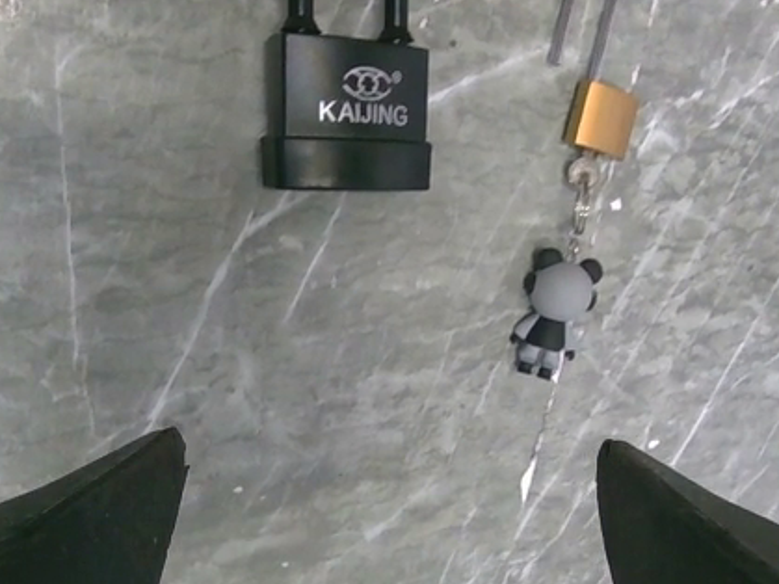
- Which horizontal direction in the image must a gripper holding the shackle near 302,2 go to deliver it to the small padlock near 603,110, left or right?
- right
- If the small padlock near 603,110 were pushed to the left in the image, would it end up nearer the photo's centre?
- yes
